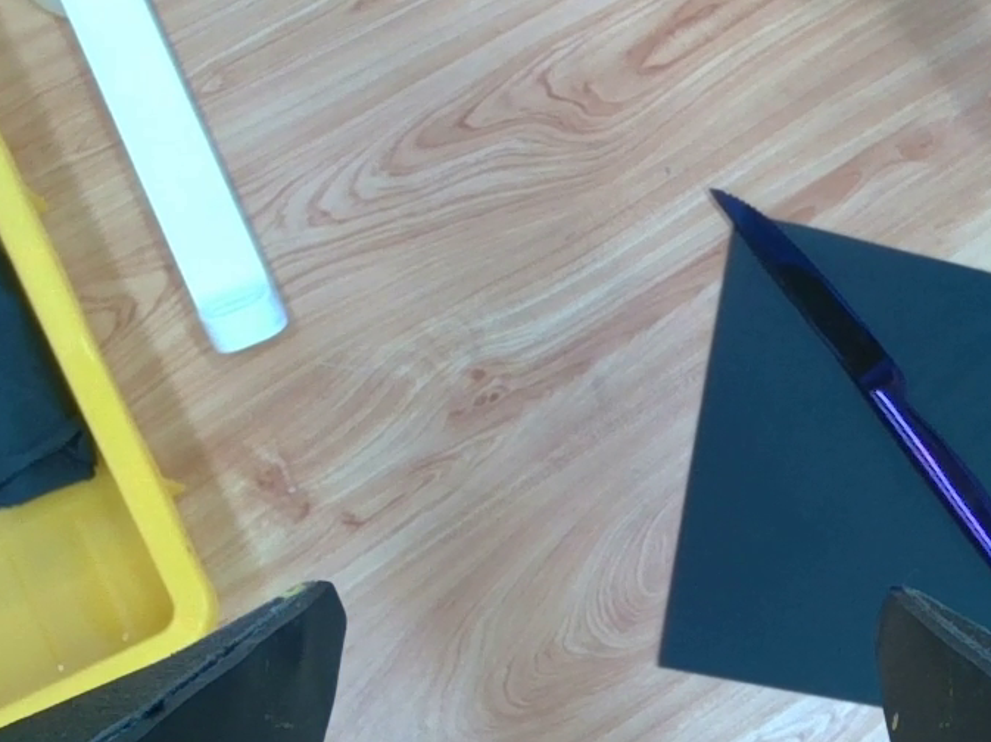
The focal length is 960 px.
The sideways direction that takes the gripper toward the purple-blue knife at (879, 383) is right.
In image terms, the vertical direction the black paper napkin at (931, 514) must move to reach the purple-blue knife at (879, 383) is up.
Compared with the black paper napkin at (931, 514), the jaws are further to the left in the image.
